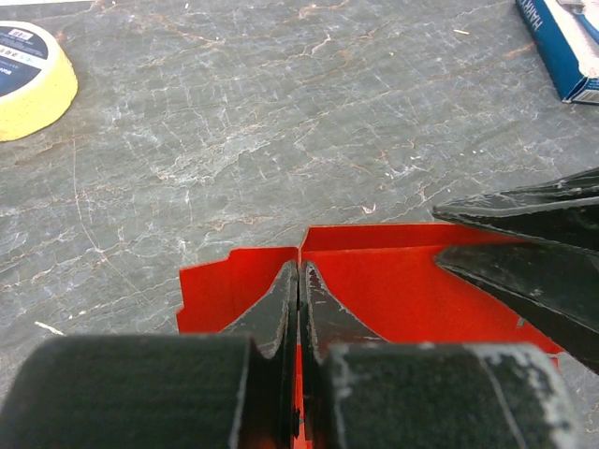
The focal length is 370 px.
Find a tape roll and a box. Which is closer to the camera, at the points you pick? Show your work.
Tape roll: at (38, 79), depth ≈ 28.9 cm
Box: at (568, 50), depth ≈ 37.2 cm
Compare the depths: 28.9 < 37.2
Closer to the camera: tape roll
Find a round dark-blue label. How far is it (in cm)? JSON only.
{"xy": [23, 50], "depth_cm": 30.1}
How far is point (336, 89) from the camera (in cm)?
36.2
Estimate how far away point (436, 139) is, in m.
0.337
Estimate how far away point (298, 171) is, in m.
0.308
